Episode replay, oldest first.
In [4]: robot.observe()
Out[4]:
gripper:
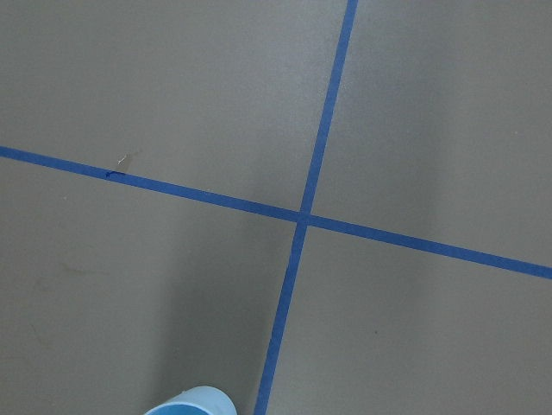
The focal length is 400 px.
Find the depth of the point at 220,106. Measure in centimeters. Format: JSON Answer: {"answer_cm": 39.4}
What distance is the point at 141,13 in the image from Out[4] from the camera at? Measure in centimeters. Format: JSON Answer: {"answer_cm": 41.4}
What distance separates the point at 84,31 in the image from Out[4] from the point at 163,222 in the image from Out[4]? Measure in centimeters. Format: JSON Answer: {"answer_cm": 22.0}
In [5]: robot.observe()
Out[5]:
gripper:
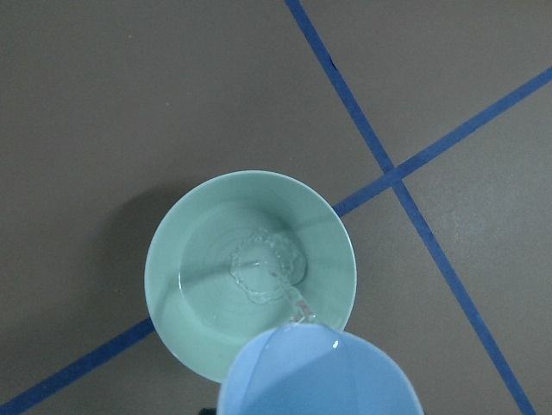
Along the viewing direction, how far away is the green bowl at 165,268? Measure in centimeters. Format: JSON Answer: {"answer_cm": 23.6}
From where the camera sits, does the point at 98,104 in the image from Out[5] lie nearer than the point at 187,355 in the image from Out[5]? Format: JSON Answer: {"answer": false}
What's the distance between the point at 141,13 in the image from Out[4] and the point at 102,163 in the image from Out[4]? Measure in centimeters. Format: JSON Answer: {"answer_cm": 16.3}
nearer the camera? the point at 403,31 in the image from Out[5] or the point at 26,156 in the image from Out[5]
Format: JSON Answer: {"answer": "point at 26,156 in the image from Out[5]"}
